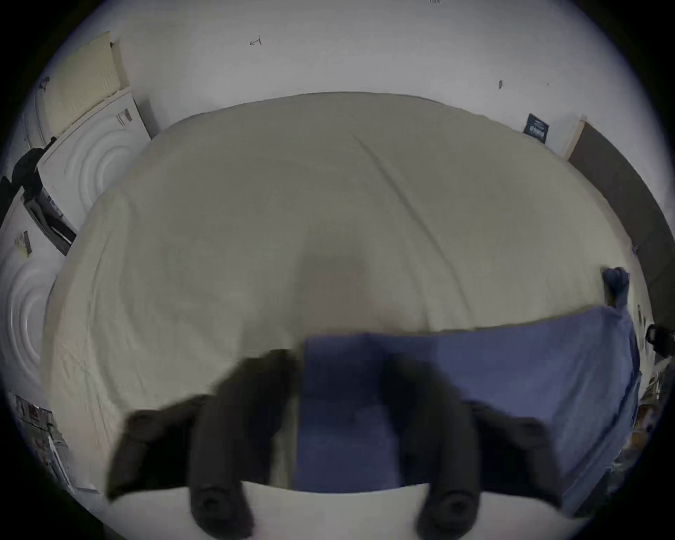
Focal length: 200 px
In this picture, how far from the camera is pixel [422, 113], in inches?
14.6 inches
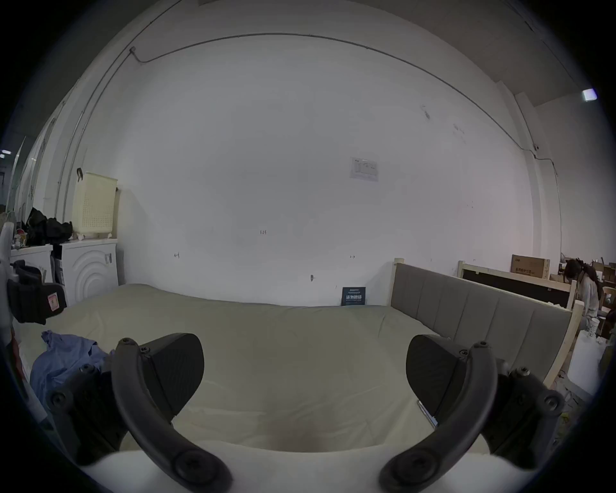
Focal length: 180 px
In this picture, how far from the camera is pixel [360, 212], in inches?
48.1 inches
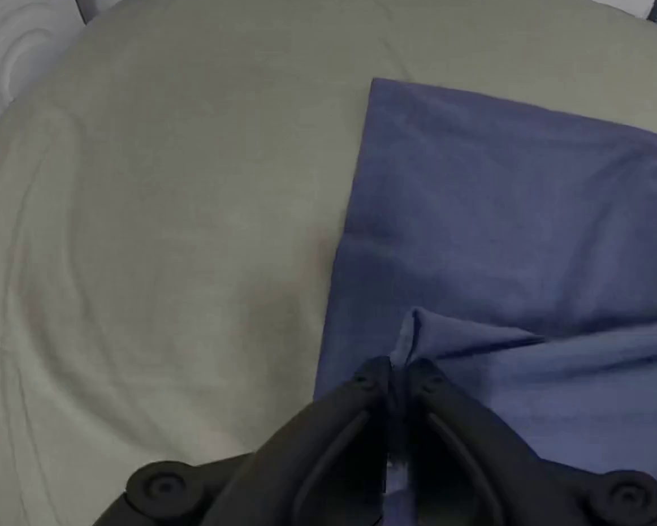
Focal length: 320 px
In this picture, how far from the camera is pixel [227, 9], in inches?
15.6 inches
